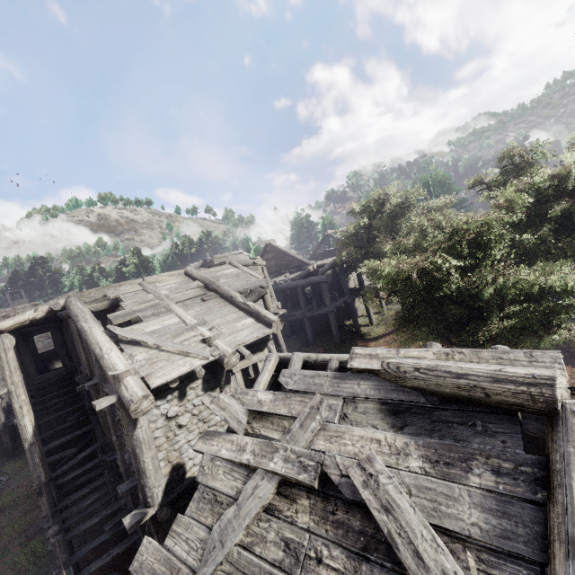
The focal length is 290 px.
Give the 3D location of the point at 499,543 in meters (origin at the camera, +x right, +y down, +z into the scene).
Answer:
(1.75, 2.11, 2.37)

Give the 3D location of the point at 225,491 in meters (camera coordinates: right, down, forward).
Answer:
(-0.87, 2.84, 4.00)

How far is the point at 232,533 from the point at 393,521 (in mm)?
1984

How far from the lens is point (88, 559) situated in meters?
12.4

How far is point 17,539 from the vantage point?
14438mm

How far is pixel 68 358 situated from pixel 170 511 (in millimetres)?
10506

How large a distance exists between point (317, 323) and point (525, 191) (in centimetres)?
1657

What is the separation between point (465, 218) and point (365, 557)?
8519 millimetres

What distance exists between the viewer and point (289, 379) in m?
4.88

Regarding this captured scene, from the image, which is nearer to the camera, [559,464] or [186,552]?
[559,464]

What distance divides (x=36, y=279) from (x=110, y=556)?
7703cm

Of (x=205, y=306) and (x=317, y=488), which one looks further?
(x=205, y=306)

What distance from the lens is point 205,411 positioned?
8.44 metres

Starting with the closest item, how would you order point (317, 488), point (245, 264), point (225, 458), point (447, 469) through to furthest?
point (447, 469)
point (317, 488)
point (225, 458)
point (245, 264)

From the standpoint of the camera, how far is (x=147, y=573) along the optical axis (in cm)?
374

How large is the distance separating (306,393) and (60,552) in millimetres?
10142

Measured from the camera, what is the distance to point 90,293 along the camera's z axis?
10953mm

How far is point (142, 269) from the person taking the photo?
70.2 metres

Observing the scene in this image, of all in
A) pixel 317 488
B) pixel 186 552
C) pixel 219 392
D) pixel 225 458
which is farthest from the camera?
pixel 219 392

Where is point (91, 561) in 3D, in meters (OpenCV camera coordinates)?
(-8.35, 11.64, 12.23)

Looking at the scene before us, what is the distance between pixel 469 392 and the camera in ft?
10.2

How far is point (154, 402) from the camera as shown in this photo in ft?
22.6

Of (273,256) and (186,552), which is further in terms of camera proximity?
(273,256)
